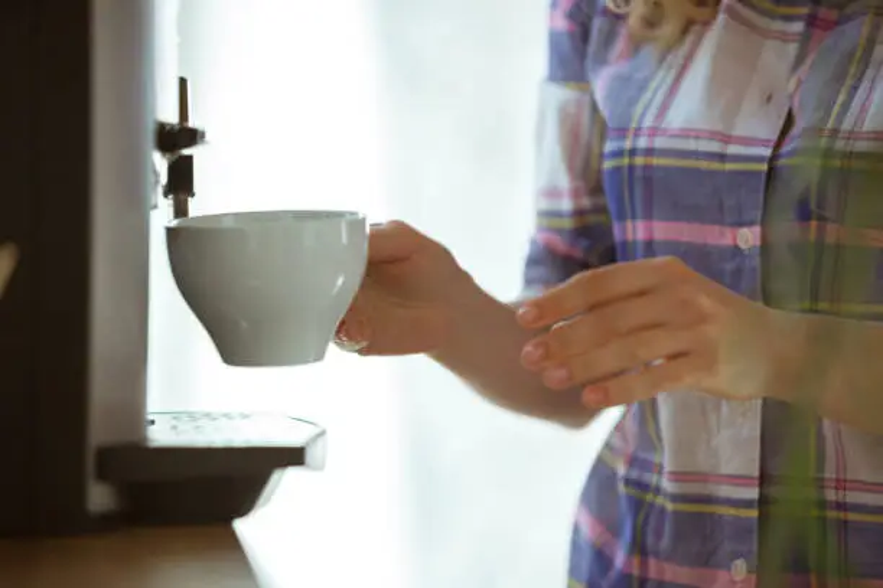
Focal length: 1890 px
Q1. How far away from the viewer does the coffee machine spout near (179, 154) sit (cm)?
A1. 103.1 cm

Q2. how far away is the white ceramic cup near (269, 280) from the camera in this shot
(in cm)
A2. 91.1 cm

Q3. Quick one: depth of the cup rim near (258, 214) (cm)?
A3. 98.0 cm

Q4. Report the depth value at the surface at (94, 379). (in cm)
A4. 95.6 cm

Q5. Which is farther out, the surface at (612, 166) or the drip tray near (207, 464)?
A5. the surface at (612, 166)

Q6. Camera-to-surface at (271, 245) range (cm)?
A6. 89.9 cm

